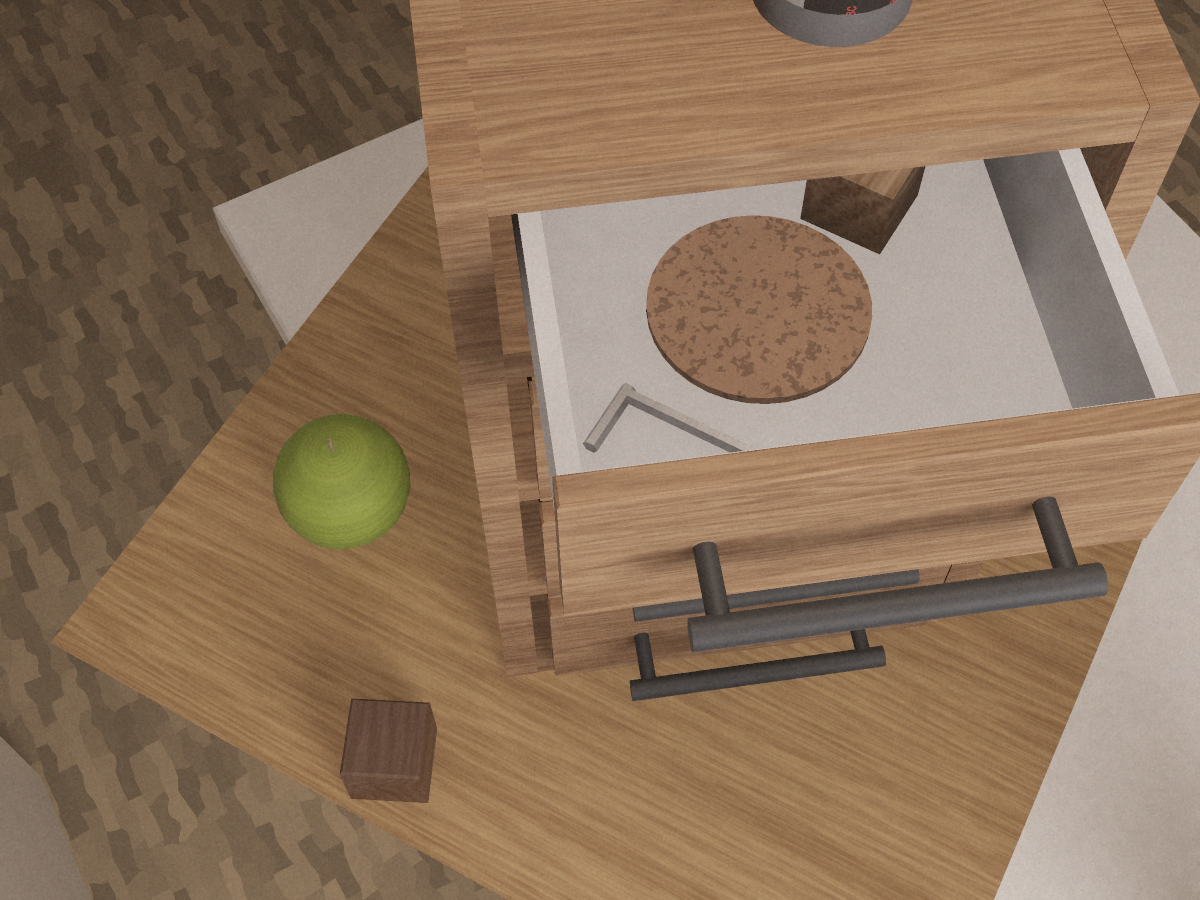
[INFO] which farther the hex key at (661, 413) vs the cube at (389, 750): the cube
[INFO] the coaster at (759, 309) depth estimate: 58.7 centimeters
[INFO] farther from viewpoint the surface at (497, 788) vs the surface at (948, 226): the surface at (497, 788)
